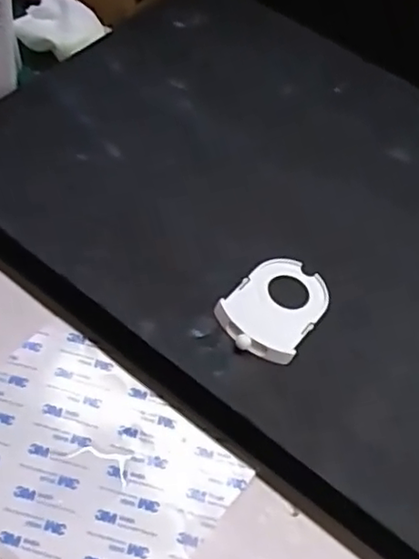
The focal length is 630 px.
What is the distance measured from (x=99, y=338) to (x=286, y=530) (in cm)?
17.6

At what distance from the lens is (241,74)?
56.8cm

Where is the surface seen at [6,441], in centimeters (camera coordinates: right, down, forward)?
(-12.9, 10.3, 38.8)

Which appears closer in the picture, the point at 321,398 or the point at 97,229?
the point at 321,398

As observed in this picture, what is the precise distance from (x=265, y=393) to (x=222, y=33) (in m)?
0.36

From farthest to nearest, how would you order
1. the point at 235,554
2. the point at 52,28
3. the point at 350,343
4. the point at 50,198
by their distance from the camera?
the point at 52,28
the point at 50,198
the point at 350,343
the point at 235,554

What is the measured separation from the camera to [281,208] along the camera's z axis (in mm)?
465

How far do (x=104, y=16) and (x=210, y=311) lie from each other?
14.82 inches

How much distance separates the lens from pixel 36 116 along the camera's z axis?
516 mm

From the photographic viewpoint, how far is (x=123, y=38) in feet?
1.94

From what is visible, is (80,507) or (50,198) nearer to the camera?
(80,507)

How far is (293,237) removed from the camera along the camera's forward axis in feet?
1.48

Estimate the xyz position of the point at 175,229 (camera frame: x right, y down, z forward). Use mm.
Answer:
(-25, -36, 459)

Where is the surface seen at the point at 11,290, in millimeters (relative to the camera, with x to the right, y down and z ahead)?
(-146, 8, 456)

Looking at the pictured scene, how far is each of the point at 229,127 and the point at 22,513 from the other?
339mm

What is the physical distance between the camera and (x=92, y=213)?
0.46 meters

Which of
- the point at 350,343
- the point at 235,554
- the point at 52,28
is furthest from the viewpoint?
the point at 52,28

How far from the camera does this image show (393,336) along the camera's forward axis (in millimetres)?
429

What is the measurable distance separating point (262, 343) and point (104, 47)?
1.068 feet

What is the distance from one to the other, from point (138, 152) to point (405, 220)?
0.21 metres

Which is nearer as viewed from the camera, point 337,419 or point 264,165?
point 337,419

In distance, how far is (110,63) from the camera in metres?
0.56

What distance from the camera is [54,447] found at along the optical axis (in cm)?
39.1
